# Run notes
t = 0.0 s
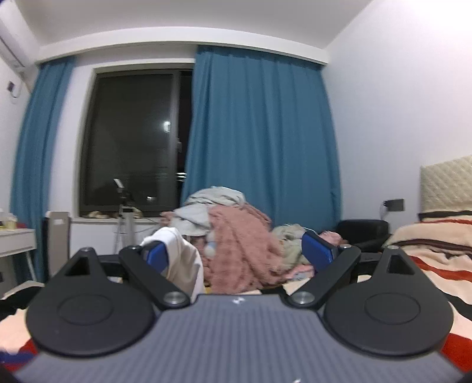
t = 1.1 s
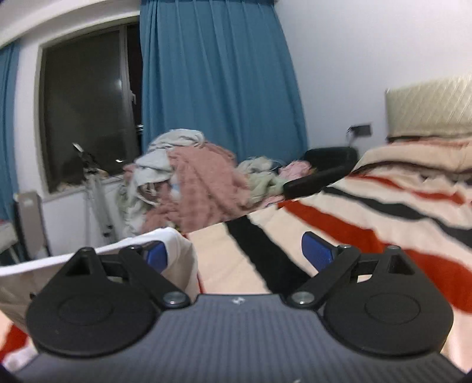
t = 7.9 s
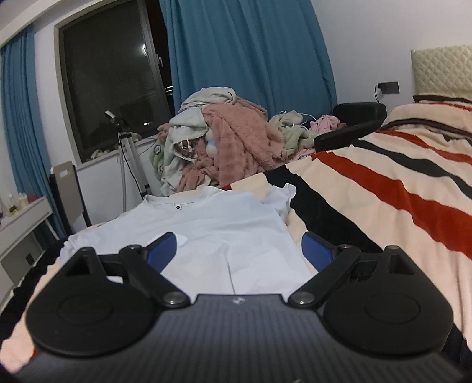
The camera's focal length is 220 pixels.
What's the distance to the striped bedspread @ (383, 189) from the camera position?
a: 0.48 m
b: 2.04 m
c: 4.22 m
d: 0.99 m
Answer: a
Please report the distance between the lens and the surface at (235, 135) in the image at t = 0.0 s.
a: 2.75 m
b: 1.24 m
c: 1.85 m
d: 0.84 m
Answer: c
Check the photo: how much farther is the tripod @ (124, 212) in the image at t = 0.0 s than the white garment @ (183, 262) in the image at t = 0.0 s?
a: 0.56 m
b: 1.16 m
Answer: b
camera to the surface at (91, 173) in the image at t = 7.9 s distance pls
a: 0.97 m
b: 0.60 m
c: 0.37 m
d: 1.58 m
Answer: d
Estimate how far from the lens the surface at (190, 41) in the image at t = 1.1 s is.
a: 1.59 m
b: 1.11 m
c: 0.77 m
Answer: a
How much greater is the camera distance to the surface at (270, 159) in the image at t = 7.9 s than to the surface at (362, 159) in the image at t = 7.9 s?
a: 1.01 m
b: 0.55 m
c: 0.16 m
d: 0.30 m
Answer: b
